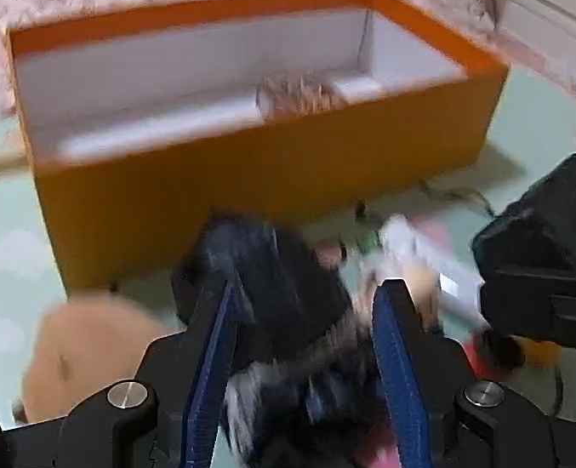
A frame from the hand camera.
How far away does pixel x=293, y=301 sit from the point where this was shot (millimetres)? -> 156 mm
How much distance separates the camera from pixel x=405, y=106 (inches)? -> 8.7 in
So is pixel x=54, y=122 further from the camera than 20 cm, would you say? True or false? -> True
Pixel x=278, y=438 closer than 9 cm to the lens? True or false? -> False
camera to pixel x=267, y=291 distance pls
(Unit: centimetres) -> 15.5 cm
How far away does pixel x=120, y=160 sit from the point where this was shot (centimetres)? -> 16.3 cm
